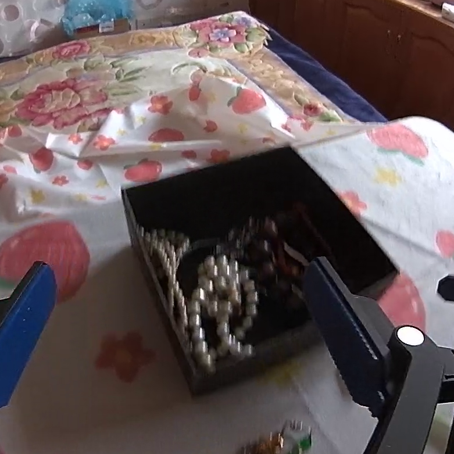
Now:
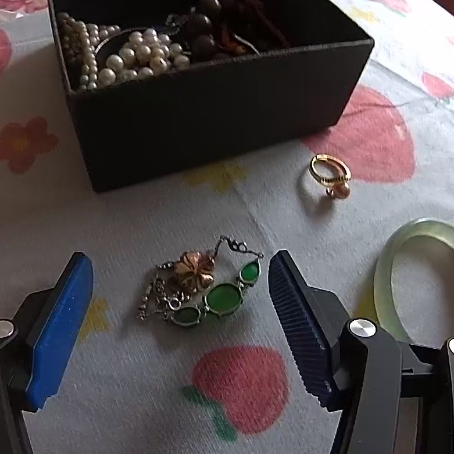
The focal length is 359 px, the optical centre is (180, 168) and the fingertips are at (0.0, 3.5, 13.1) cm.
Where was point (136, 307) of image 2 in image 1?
out of view
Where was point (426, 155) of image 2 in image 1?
[435, 322]
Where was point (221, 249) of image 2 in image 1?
[286, 429]
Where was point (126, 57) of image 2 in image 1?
[207, 289]
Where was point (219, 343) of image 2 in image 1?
out of view
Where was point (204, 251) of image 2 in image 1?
[275, 432]
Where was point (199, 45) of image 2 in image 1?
[263, 272]
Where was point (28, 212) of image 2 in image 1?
[141, 413]
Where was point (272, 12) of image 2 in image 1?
[315, 218]
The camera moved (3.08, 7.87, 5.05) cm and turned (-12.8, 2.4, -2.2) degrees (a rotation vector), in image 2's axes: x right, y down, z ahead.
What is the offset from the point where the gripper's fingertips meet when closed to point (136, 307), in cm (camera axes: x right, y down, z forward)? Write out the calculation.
In image 1: out of view, so can't triangulate
Depth ≈ 12.1 cm
Right of the camera ≈ -1.6 cm
Down from the camera ≈ 5.0 cm
From the fingertips = (right, down, depth) − fingertips = (-1.6, 5.0, 12.1) − (0.0, 3.5, 13.1) = (-1.6, 1.5, -1.0) cm
If I closed now, would that point be between the fingertips? maybe
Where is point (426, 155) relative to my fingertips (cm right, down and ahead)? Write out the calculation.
In image 1: (435, 322)
Lens distortion: too large to triangulate
Depth ≈ 17.0 cm
Right of the camera ≈ 14.1 cm
Down from the camera ≈ -0.7 cm
From the fingertips = (right, down, depth) − fingertips = (14.1, -0.7, 17.0) − (0.0, 3.5, 13.1) = (14.1, -4.2, 3.9) cm
If I closed now, would that point be between the fingertips? no
